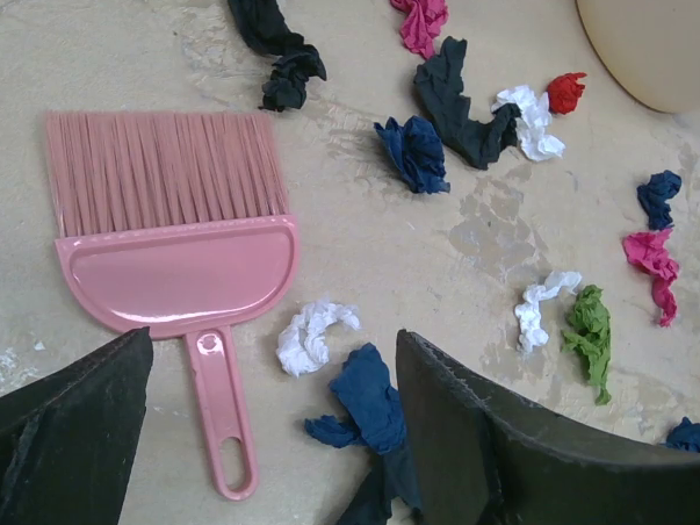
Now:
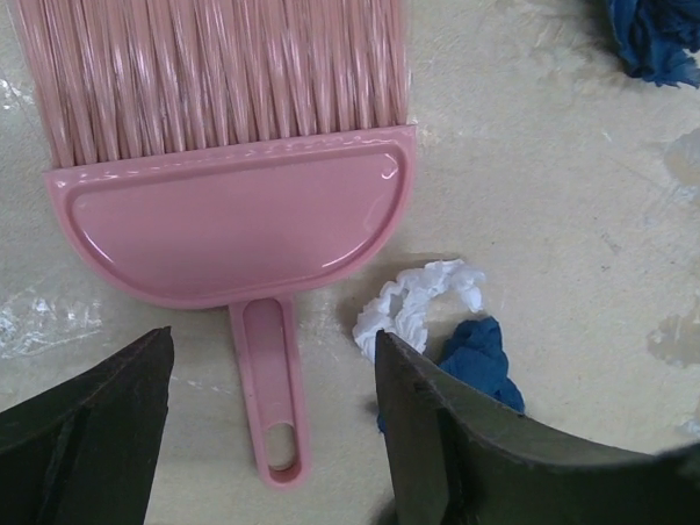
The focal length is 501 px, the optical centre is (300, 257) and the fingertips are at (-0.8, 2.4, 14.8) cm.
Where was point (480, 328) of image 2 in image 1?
[363, 349]
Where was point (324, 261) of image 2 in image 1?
[250, 302]
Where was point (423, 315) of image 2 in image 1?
[323, 339]
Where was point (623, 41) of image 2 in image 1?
[402, 169]
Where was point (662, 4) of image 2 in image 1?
[415, 151]
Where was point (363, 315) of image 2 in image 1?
[283, 337]
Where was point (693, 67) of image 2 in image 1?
[443, 182]
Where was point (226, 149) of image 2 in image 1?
[178, 226]
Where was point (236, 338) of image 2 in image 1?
[192, 361]
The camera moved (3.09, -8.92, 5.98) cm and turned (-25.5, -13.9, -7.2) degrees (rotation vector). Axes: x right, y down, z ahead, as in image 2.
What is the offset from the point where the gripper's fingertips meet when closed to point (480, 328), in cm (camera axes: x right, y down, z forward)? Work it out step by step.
In image 1: (363, 349)
Lens distortion: small
Without the rotation = (363, 349) rotated by (25.5, 13.9, 7.2) degrees = (498, 136)
Disparity in y = 136 − 328 = -192 px
Pixels from centre = 136 − 257 = -121 px
Depth = (focal length × move down − pixels from centre × move ahead) / disparity = (501 × (-8.92) − (-121) × 5.98) / (-192) = (-4468.92 − (-723.58)) / (-192) = -3745.34 / (-192) = 19.5 cm
Right of the camera = (x − centre x) × depth / focal length = (480 − 300) × 19.5 / 501 = 7.0 cm
Down from the camera = (y − centre y) × depth / focal length = (328 − 257) × 19.5 / 501 = 2.8 cm
Offset = (right, down, depth) − fingertips = (7.0, 2.8, 19.5) − (-0.8, 2.4, 14.8) = (7.8, 0.4, 4.7) cm
Between the fingers? no
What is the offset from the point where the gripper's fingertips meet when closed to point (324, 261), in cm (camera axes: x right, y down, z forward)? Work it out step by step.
In image 1: (250, 302)
Lens distortion: small
Without the rotation = (250, 302) rotated by (25.5, 13.9, 7.2) degrees = (384, 71)
Disparity in y = 71 − 261 = -190 px
Pixels from centre = 71 − 257 = -186 px
Depth = (focal length × move down − pixels from centre × move ahead) / disparity = (501 × (-8.92) − (-186) × 5.98) / (-190) = (-4468.92 − (-1112.28)) / (-190) = -3356.64 / (-190) = 17.7 cm
Right of the camera = (x − centre x) × depth / focal length = (324 − 300) × 17.7 / 501 = 0.8 cm
Down from the camera = (y − centre y) × depth / focal length = (261 − 257) × 17.7 / 501 = 0.1 cm
Offset = (right, down, depth) − fingertips = (0.8, 0.1, 17.7) − (-0.8, 2.4, 14.8) = (1.6, -2.3, 2.9) cm
Between the fingers? no
